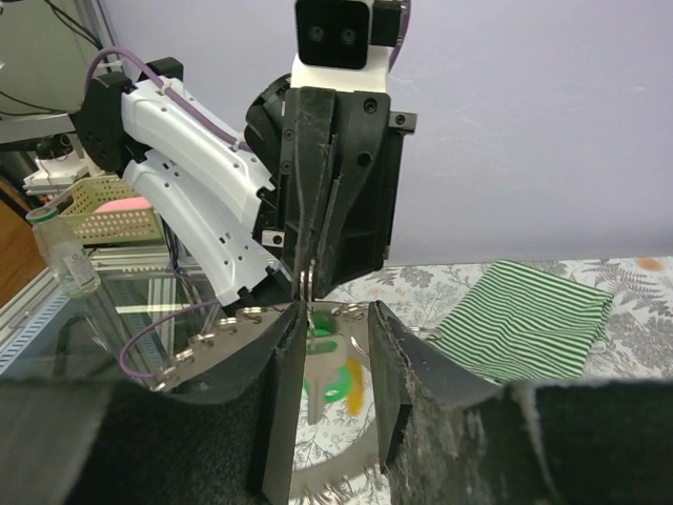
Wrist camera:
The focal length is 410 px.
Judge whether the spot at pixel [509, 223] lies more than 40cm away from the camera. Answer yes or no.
Yes
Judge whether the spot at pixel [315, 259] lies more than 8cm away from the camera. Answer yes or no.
Yes
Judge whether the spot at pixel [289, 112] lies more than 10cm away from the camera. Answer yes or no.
Yes
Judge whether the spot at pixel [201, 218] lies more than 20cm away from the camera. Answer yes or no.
Yes
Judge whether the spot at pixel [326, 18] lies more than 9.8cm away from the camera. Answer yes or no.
Yes
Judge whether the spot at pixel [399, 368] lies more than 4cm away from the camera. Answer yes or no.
Yes
